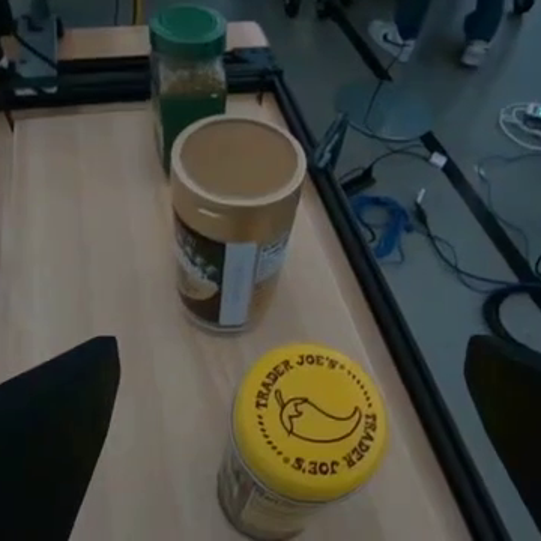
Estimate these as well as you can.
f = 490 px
1. What's the approach-axis offset to the green jar at x=187, y=27 from the fingertips? A rough figure will do.
Approx. 21 cm.
2. in my own camera frame should I move up or down so I'm pointing straight at the lid at x=310, y=435
Move down in the image.
3. My hand camera: how far up or down to the green jar at x=187, y=27 from my aim? A rough figure will do.
I'd say 9 cm up.
4. In which direction and by how much should the end effector translate sideways to align with the green jar at x=187, y=27? A rough figure will do.
Looks like 5 cm left.
